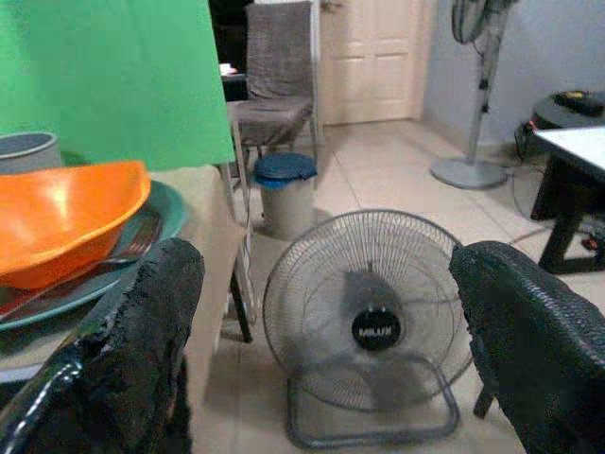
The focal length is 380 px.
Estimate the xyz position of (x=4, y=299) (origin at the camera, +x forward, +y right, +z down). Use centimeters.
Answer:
(24.8, -19.4, 4.9)

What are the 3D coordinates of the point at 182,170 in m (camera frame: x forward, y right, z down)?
(0.514, -0.161, -0.070)

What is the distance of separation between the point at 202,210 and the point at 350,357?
1.541 ft

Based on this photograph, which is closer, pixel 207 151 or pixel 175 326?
pixel 175 326

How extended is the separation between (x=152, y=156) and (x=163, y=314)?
47.5 centimetres

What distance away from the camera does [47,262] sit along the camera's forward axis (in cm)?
23.6

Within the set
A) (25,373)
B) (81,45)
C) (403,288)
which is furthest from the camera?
(403,288)

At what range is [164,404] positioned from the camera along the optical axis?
0.073 metres

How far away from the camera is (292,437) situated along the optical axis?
0.832 metres

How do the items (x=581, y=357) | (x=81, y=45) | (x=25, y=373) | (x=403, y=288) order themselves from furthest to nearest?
(x=403, y=288) → (x=81, y=45) → (x=25, y=373) → (x=581, y=357)

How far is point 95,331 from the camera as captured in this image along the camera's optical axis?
0.061m

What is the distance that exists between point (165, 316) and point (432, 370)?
0.783 meters

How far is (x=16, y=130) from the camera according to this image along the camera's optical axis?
46.8 centimetres

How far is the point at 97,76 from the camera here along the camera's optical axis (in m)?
0.452

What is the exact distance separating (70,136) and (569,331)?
549mm

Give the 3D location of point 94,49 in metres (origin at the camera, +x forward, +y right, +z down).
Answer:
(0.439, -0.240, -0.200)

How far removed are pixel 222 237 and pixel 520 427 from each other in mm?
427

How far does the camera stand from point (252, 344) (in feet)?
3.420

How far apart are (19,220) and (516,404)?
16.32 inches

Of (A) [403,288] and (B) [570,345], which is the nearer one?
(B) [570,345]

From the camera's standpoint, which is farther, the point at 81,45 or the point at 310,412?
the point at 310,412

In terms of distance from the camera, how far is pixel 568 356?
64mm

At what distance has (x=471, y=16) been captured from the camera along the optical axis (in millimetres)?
1471
